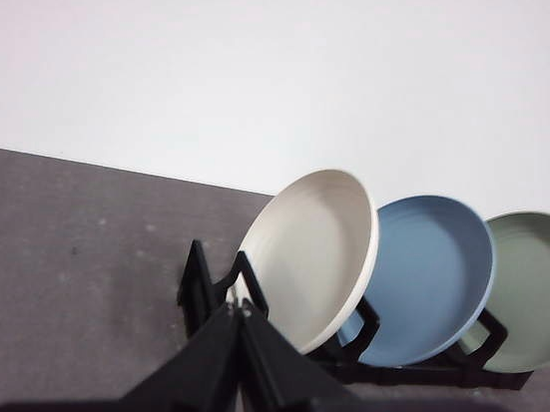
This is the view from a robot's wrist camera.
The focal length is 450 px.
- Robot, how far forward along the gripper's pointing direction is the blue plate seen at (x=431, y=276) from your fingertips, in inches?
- 12in.
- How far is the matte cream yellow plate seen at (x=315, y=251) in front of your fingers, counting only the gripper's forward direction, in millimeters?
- 310mm.
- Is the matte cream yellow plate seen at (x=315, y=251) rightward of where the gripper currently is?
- Yes.
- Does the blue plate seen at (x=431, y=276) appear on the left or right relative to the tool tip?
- Right.
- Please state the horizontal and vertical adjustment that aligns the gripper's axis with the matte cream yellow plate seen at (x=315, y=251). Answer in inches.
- 3in to the right and 5in down.
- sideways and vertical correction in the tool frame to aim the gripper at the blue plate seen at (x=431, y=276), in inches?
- 8in to the right and 6in down.
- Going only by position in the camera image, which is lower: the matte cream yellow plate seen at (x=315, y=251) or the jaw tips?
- The jaw tips.
